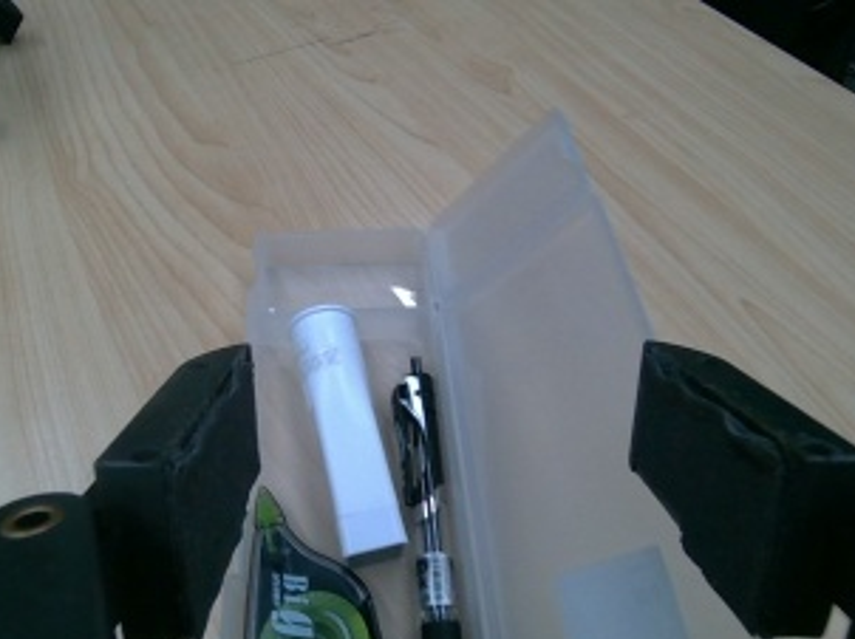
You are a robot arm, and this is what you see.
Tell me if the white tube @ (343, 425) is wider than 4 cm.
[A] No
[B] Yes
A
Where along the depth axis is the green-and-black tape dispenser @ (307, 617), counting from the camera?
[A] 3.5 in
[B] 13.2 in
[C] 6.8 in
C
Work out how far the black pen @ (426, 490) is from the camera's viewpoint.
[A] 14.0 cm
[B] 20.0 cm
B
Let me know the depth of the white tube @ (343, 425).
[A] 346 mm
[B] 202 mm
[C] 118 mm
B
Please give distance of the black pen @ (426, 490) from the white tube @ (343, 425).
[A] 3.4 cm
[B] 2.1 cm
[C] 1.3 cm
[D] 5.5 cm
A
